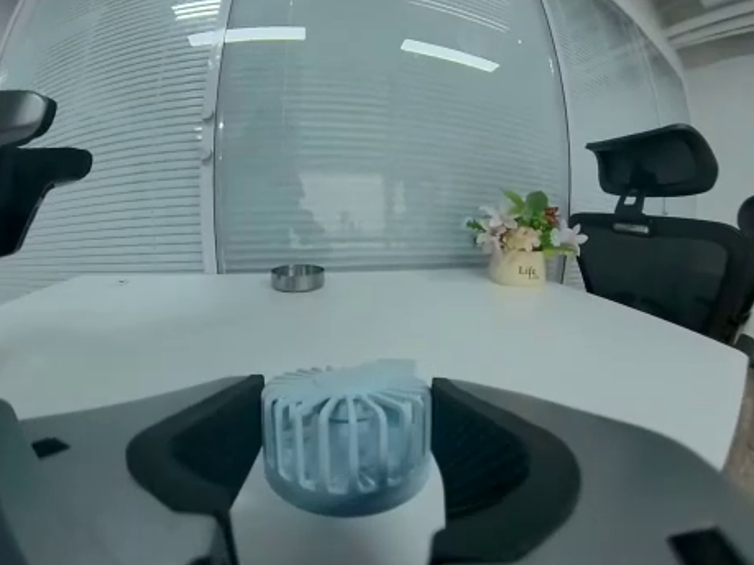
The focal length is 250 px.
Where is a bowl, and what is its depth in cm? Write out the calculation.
Pixel: (298, 278)
Endpoints: (270, 278), (324, 278)
Span in the image = 324 - 270 = 54 px
Real span ~ 9.6 cm
Distance from the camera = focal length * real span / span in the image = 250 * 9.6 / 54 = 44.4 cm
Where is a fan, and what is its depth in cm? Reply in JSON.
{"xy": [345, 439], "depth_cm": 6.6}
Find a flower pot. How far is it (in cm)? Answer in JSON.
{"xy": [524, 247], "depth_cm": 42.8}
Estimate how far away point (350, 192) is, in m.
0.569
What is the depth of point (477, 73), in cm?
55.8
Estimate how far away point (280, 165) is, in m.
0.533
